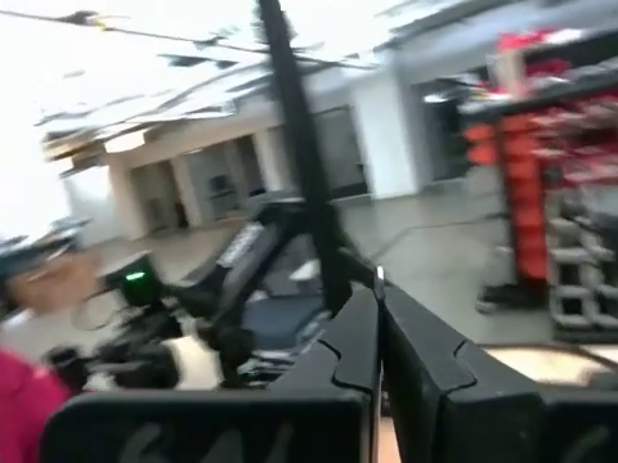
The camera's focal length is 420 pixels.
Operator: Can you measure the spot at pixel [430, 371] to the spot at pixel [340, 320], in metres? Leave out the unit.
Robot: 0.023
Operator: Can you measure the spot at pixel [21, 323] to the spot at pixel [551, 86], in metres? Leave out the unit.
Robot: 5.861
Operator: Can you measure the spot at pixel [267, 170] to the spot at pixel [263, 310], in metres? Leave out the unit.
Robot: 3.692
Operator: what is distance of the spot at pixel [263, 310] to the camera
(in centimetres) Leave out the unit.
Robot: 215.5
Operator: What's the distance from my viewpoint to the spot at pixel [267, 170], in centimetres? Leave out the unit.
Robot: 562.4
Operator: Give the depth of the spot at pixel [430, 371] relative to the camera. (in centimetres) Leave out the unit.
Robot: 6.3
